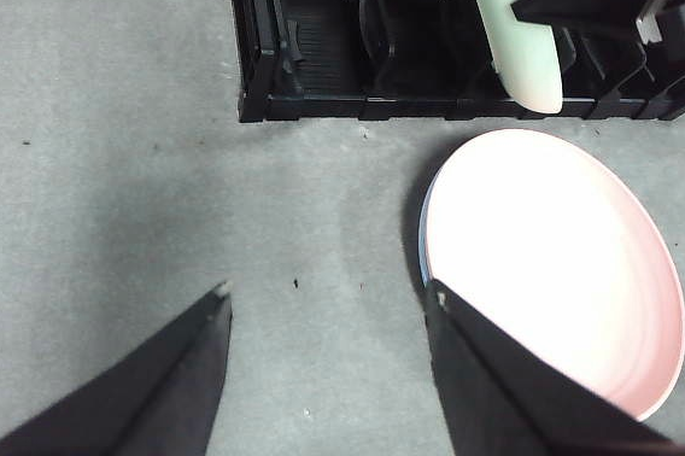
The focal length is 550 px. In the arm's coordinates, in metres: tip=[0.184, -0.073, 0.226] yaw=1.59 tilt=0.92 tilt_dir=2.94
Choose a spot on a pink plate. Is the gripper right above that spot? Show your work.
Pink plate: pixel (536, 233)
Where the gripper would land: (225, 410)
Offset right in the picture ≈ 0.213 m
Offset up in the picture ≈ 0.124 m
Picture right, in the arm's axes = (cos(yaw), sin(yaw)) = (cos(1.59), sin(1.59)) = (-0.019, 1.000)
Picture up, in the arm's axes = (-sin(yaw), cos(yaw)) = (-1.000, -0.019)
Move = offset right · picture right + offset up · picture up = 0.213 · (-0.019, 1.000) + 0.124 · (-1.000, -0.019) = (-0.128, 0.211) m
Target = tip + move = (0.184, -0.073) + (-0.128, 0.211) = (0.056, 0.138) m
Length of the move = √((-0.128)² + 0.211²) = 0.247 m
Lined up (within 0.02 m)? 0.247 ≥ 0.02, so no
